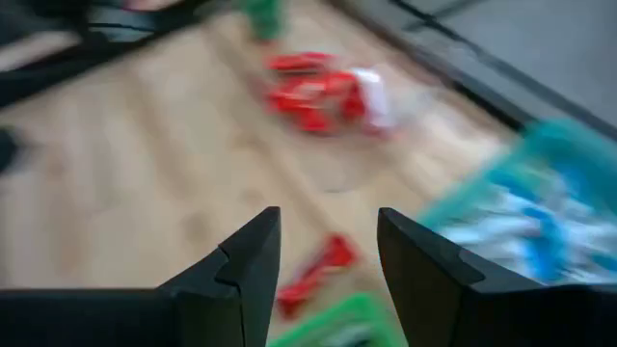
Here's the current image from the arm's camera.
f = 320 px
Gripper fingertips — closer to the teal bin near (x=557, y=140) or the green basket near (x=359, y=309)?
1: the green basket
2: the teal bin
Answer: 1
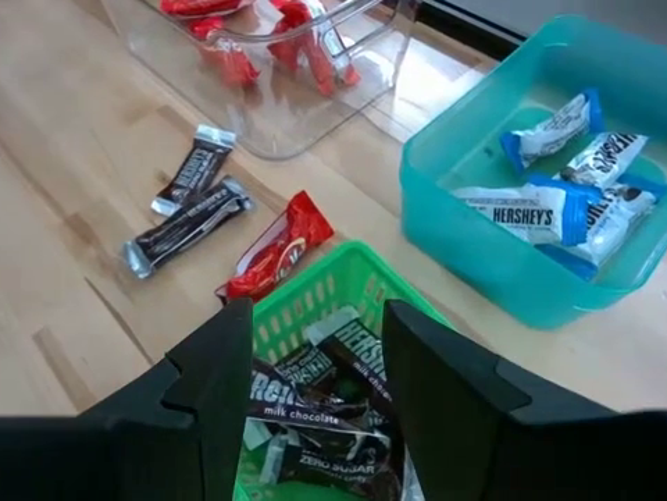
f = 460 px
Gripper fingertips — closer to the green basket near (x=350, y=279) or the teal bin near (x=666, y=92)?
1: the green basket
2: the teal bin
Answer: 1
